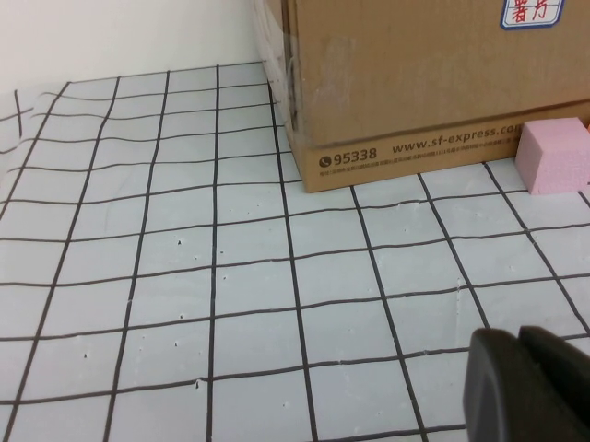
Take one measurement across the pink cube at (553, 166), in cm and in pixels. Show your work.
Physical size ≈ 5.0 cm
Endpoints: (550, 118), (555, 193)
Size in the image = √((555 − 550)² + (193 − 118)²) = 75 px
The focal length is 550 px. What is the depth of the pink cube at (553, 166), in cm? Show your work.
Distance from the camera = focal length × physical size ÷ size in the image = 550 × 5.0 ÷ 75 = 36.7 cm
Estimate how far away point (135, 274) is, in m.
0.358
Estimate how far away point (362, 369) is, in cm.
29.2
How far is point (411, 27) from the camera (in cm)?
32.1
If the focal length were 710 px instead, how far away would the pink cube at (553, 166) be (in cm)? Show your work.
Distance from the camera = focal length × physical size ÷ size in the image = 710 × 5.0 ÷ 75 = 47.3 cm
